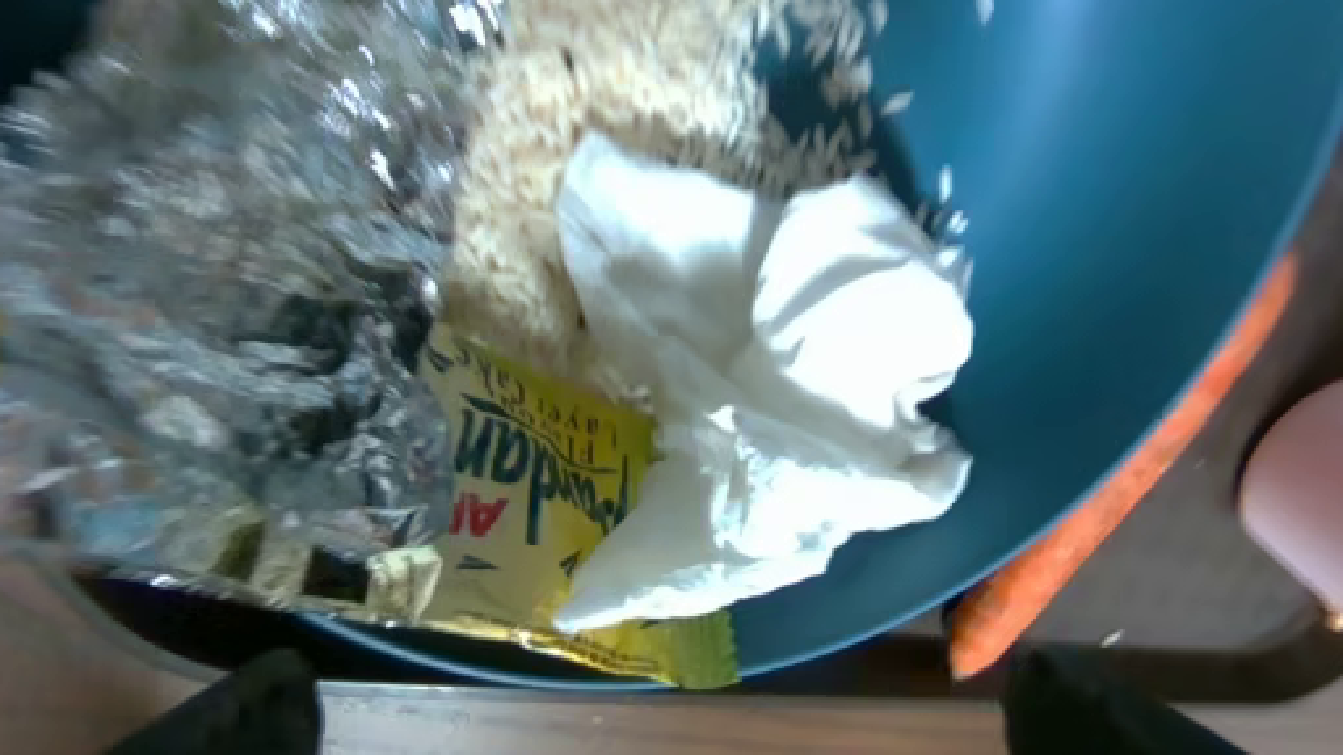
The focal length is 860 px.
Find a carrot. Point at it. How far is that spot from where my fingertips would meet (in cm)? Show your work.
Where the fingertips would meet: at (656, 691), depth ~ 9.5 cm
Carrot: at (1000, 609), depth ~ 22.6 cm
Forward = object depth - fingertip depth = 22.6 - 9.5 = 13.1 cm
Right of the fingertips ~ 9.0 cm
Down from the fingertips ~ 2.5 cm
Straight-line distance = sqrt(forward**2 + right**2 + down**2) = sqrt(13.1**2 + 9.0**2 + 2.5**2) = 16.1 cm
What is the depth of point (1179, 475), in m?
0.25
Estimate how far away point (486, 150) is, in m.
0.14
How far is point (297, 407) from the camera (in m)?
0.11
